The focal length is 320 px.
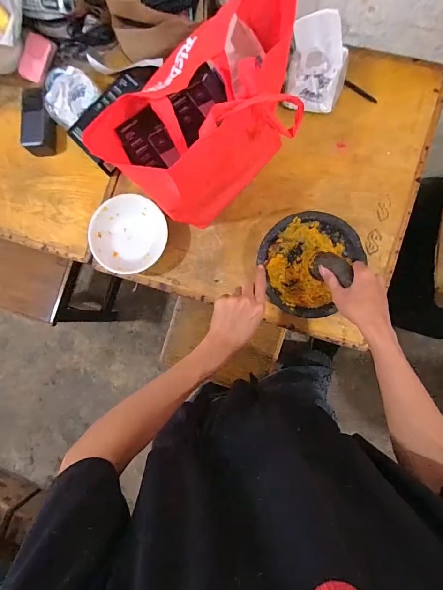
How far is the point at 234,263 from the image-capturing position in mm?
670

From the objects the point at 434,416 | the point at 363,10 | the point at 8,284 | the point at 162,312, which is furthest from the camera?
the point at 162,312

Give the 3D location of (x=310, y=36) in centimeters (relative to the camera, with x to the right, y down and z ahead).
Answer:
(15.4, -45.1, 58.2)

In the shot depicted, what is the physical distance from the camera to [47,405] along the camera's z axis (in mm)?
1371

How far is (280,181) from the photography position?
2.217 feet

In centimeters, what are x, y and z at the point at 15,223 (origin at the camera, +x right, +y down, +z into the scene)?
(-46.1, -16.0, 70.8)

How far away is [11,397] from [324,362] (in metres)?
1.327

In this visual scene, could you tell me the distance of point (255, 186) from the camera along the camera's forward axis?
2.214ft

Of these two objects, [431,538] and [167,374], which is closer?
[167,374]

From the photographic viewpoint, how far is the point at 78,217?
2.289 ft

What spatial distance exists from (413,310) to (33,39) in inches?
54.31

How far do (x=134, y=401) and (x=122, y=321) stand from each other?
100.2 centimetres

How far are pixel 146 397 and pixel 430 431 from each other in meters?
0.349

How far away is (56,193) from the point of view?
27.03 inches

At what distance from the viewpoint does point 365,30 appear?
2.120ft

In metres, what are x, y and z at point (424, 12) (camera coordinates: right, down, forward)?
(0.353, -0.492, 0.591)

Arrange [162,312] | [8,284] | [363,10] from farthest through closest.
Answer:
[162,312]
[8,284]
[363,10]

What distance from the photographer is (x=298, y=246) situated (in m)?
0.647

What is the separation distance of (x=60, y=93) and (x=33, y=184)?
190 mm

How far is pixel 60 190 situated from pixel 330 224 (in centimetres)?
56.3

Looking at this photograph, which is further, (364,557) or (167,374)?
(364,557)

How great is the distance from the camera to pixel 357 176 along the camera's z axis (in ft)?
2.179

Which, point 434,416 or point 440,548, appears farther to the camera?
point 440,548
